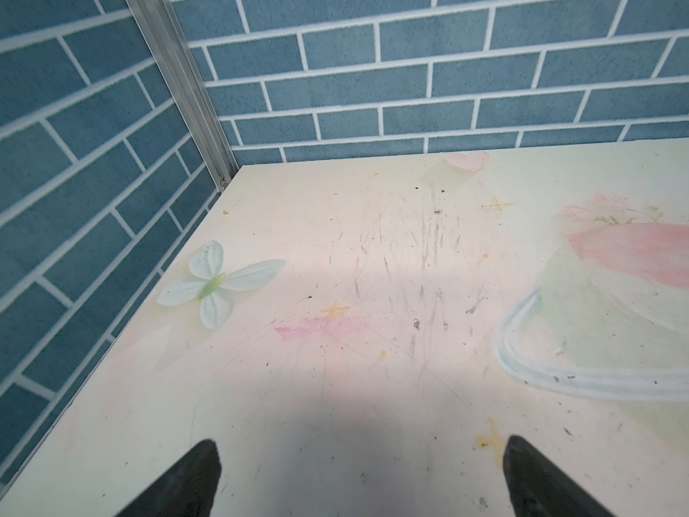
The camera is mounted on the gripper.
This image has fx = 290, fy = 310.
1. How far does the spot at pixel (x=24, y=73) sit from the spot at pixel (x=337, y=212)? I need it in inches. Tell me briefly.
It's about 10.8 inches.
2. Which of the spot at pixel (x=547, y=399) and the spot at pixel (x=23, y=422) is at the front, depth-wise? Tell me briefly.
Pretty sure it's the spot at pixel (x=547, y=399).
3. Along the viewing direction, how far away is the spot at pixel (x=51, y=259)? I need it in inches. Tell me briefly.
The spot at pixel (x=51, y=259) sits about 10.4 inches away.
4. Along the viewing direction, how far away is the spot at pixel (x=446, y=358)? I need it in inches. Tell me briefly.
Close to 7.6 inches.
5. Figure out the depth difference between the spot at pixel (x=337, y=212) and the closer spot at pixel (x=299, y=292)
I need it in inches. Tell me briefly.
Estimated 3.0 inches.
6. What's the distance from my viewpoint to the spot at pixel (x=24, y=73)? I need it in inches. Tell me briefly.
Its depth is about 10.1 inches.
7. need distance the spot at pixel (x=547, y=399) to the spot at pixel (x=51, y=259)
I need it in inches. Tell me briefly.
Somewhere around 15.7 inches.
